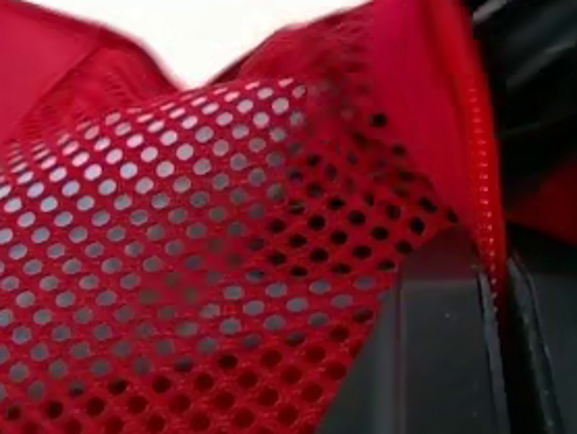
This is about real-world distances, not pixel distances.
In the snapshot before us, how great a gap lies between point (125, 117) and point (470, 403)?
89 mm

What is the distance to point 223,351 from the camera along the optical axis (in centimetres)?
10.9

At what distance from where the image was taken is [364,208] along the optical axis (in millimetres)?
114

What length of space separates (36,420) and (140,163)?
0.127 feet

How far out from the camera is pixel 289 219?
0.387 feet

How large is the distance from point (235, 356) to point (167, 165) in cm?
3.3

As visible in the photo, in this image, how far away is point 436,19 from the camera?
0.341 feet

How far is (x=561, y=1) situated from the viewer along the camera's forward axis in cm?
9.8

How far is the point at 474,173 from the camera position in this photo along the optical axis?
0.091m

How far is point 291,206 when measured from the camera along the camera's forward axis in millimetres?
119

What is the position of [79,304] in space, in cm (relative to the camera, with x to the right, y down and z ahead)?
(-2.9, 1.2, 11.9)

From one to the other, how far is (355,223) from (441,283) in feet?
0.142

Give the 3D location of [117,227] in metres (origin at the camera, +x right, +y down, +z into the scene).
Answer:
(-0.024, 0.001, 0.124)

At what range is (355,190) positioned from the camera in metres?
0.116

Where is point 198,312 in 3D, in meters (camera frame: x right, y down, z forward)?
(-0.012, 0.013, 0.113)

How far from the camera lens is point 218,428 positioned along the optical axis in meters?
0.104

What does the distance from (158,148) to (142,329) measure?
0.028m

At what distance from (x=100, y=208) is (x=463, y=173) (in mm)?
58
